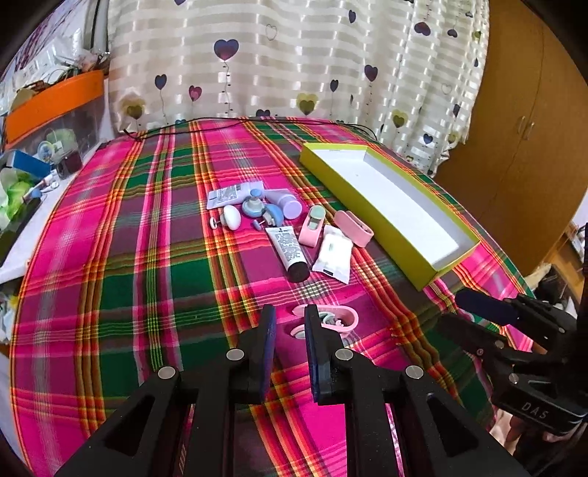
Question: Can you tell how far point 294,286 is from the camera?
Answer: approx. 7.7 inches

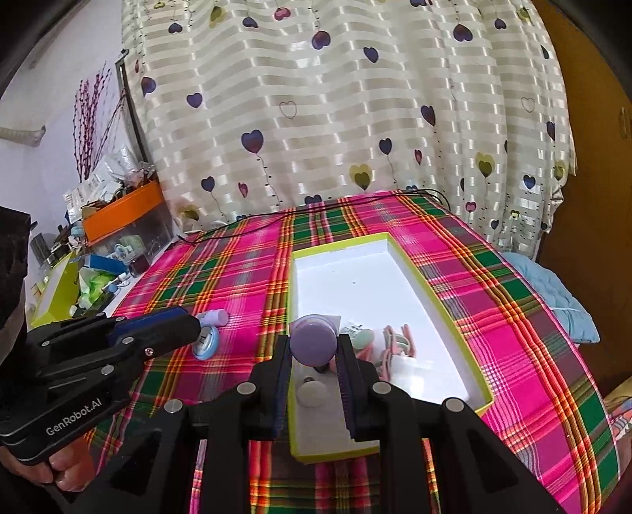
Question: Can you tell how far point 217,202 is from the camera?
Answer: approx. 26.4 inches

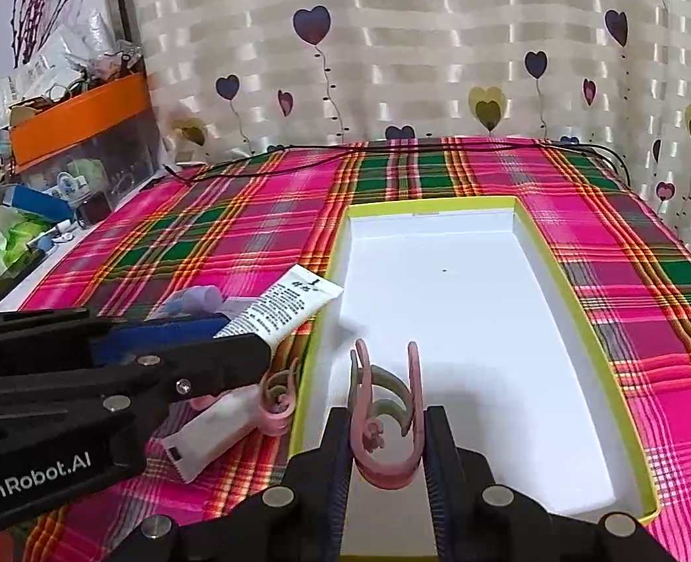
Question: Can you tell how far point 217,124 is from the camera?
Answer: approx. 26.5 inches

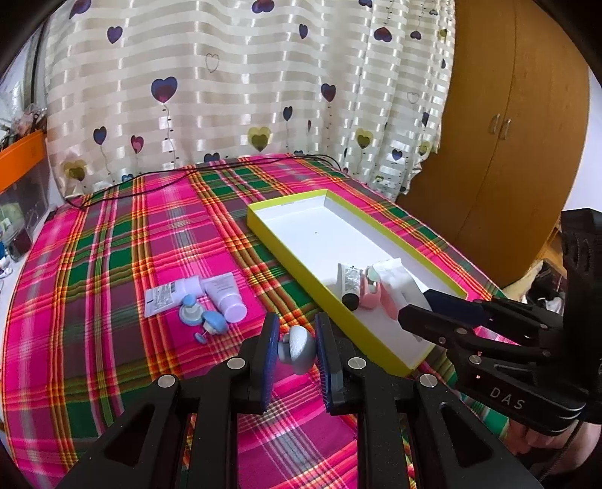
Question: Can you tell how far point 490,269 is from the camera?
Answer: approx. 32.7 inches

